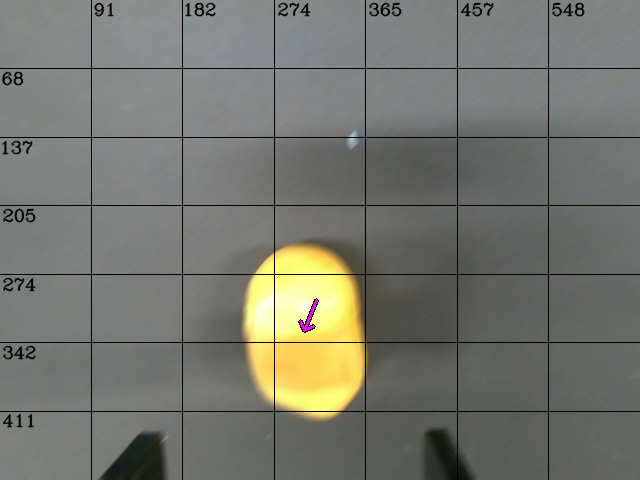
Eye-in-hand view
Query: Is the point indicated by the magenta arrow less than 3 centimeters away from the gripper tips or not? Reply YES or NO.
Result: NO
